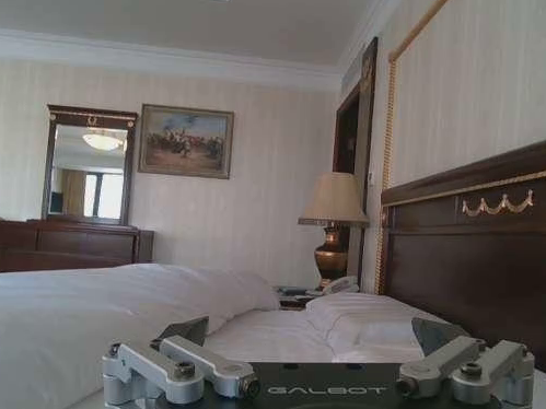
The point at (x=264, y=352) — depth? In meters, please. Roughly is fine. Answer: ~1.2 m
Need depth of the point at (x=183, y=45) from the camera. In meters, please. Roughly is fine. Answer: ~3.7 m
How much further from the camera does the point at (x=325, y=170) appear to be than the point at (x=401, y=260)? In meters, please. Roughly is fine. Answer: ~2.0 m
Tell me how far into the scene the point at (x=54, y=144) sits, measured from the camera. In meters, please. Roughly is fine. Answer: ~3.7 m
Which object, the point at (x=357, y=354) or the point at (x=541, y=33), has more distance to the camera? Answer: the point at (x=541, y=33)
